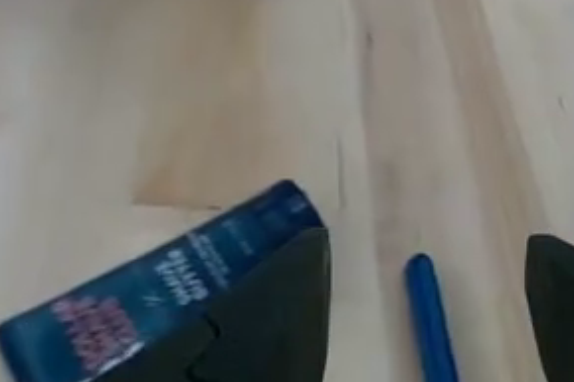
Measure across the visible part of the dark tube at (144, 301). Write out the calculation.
Actual size ≈ 10.2 cm
Edge pixels: (9, 370), (316, 215)
Size in the image = √((316 - 9)² + (370 - 215)²) = 344 px
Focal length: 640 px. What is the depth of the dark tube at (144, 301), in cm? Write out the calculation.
Distance = focal length × actual size / size in the image = 640 × 10.2 / 344 = 19.0 cm
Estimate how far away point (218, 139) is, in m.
0.253
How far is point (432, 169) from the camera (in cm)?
26.7
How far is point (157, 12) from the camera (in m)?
0.284
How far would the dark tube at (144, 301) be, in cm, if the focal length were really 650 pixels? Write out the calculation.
Distance = focal length × actual size / size in the image = 650 × 10.2 / 344 = 19.3 cm
